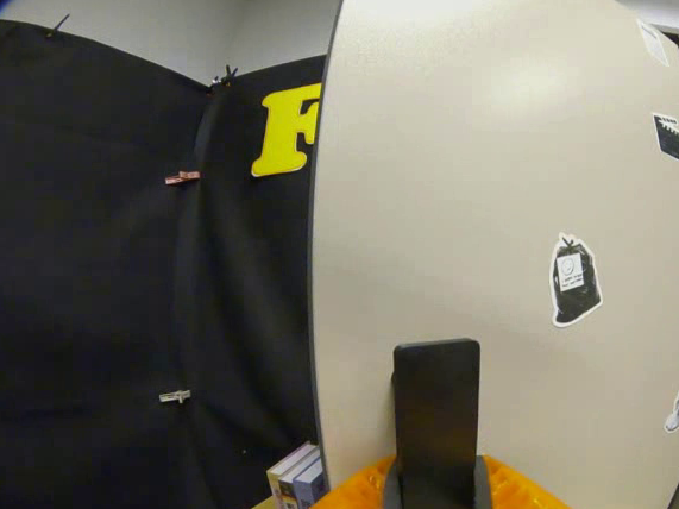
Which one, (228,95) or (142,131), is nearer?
(142,131)

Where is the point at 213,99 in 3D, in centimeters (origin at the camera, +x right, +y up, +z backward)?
(-47.3, 62.0, -122.2)

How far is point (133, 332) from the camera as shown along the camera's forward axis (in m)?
0.951

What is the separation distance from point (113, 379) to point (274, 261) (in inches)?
22.98

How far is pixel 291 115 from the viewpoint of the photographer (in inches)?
42.09

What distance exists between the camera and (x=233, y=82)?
3.957ft

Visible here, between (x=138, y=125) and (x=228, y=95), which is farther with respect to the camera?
(x=228, y=95)

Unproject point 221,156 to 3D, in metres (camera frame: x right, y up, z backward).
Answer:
(-0.376, 0.347, -1.140)

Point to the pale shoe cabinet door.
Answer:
[505,214]

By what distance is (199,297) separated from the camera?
1.079 metres

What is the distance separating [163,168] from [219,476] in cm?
106.9

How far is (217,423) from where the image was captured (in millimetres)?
1019

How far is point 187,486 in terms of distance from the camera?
0.953 m

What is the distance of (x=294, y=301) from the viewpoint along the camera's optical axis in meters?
0.987

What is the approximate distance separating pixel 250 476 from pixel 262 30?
5.806 feet

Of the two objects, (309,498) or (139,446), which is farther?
(139,446)

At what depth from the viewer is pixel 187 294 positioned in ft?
3.538

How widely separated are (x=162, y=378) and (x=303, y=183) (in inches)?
28.78
